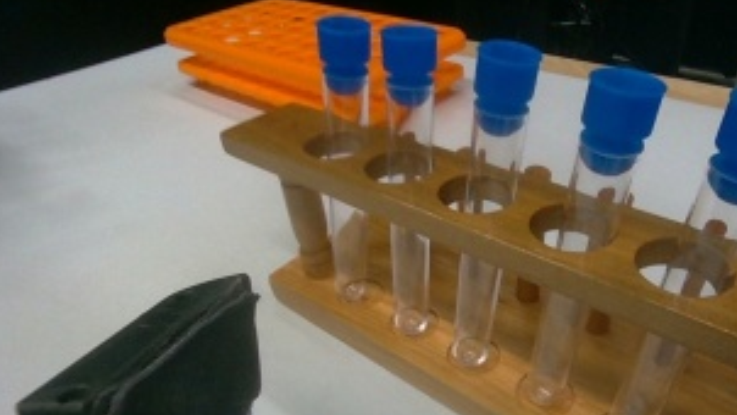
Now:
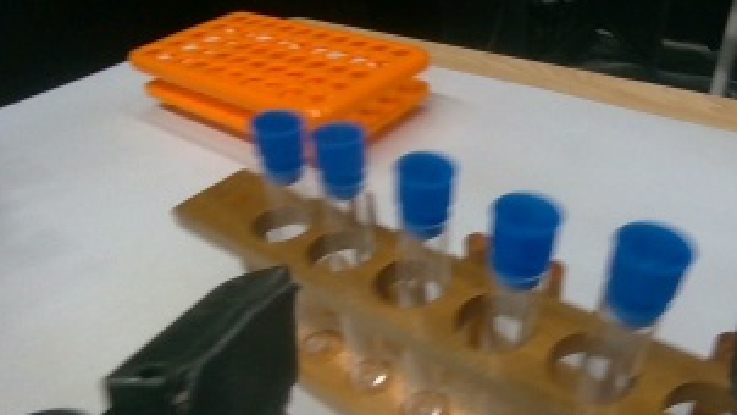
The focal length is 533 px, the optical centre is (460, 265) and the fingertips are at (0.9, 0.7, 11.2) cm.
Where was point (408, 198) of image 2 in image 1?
[484, 79]
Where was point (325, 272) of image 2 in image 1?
[385, 184]
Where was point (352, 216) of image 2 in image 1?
[410, 137]
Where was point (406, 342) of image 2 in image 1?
[475, 248]
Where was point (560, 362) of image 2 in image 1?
[640, 272]
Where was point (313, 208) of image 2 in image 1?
[368, 132]
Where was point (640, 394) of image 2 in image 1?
out of view
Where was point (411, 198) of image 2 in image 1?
[487, 78]
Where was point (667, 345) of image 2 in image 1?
out of view
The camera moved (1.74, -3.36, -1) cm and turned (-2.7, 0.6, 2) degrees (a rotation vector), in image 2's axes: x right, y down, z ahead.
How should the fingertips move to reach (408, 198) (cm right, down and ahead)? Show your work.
Match in image 1: (484, 79)
Lens distortion: small
Corrected for the turn = (484, 79) rotated by (2.7, -0.6, -2) degrees = (472, 50)
Shift in y = 50 - 198 = -148 px
Pixels from centre = 50 - 265 = -215 px
Depth = (focal length × move down - pixels from centre × move ahead) / shift = (533 × (-3.36) - (-215) × (-1)) / (-148) = (-1790.88 - 215) / (-148) = -2005.88 / (-148) = 13.6 cm
Right of the camera = (x - centre x) × depth / focal length = (408 - 460) × 13.6 / 533 = -1.3 cm
Down from the camera = (y - centre y) × depth / focal length = (198 - 265) × 13.6 / 533 = -1.7 cm
Offset = (right, down, depth) - fingertips = (-1.3, -1.7, 13.6) - (0.9, 0.7, 11.2) = (-2.2, -2.4, 2.4) cm
If I closed now, would that point be between the fingertips? no
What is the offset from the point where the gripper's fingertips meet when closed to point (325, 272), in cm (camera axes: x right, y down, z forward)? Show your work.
Match in image 1: (385, 184)
Lens distortion: small
Corrected for the turn = (385, 184) rotated by (2.7, -0.6, -2) degrees = (375, 161)
Shift in y = 161 - 272 = -111 px
Pixels from centre = 161 - 265 = -104 px
Depth = (focal length × move down - pixels from centre × move ahead) / shift = (533 × (-3.36) - (-104) × (-1)) / (-111) = (-1790.88 - 104) / (-111) = -1894.88 / (-111) = 17.1 cm
Right of the camera = (x - centre x) × depth / focal length = (325 - 460) × 17.1 / 533 = -4.3 cm
Down from the camera = (y - centre y) × depth / focal length = (272 - 265) × 17.1 / 533 = 0.2 cm
Offset = (right, down, depth) - fingertips = (-4.3, 0.2, 17.1) - (0.9, 0.7, 11.2) = (-5.2, -0.5, 5.9) cm
If I closed now, would that point be between the fingertips? no
